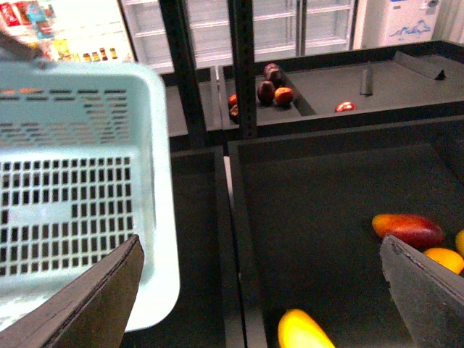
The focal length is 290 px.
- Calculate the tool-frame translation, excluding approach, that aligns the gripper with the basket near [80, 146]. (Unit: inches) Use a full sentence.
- The in-plane displacement from the gripper axis to the basket near [80, 146] amounts to 9.7 in left and 4.4 in down.
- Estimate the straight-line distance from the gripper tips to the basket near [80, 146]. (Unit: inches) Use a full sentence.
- The distance from the fingertips to the basket near [80, 146] is 17.0 in.
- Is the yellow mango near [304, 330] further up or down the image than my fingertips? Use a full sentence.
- In the image, the yellow mango near [304, 330] appears further down.
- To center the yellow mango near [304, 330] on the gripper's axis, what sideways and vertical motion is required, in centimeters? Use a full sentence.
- To line the gripper up with the yellow mango near [304, 330] in its own frame, it should move 9.4 cm right and 32.1 cm down.
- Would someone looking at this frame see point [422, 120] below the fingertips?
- No.
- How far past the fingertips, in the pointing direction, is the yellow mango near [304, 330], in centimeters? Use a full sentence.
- Only counting the approach direction, the yellow mango near [304, 330] is forward of the fingertip plane by 16.7 cm.
